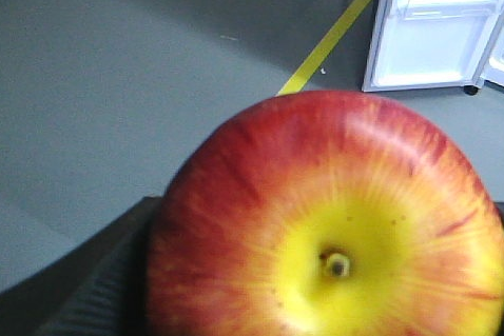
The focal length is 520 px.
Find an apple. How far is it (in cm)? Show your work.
Position in the image: (328, 239)
Edges: (150, 233), (503, 233)
Size in pixels = 503 − 150 = 353 px
Real size ≈ 6.8 cm
Distance = focal length × real size ÷ size in pixels = 520 × 6.8 ÷ 353 = 10.0 cm
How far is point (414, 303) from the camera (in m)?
0.091
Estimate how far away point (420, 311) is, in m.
0.090
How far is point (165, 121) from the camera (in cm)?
159.2
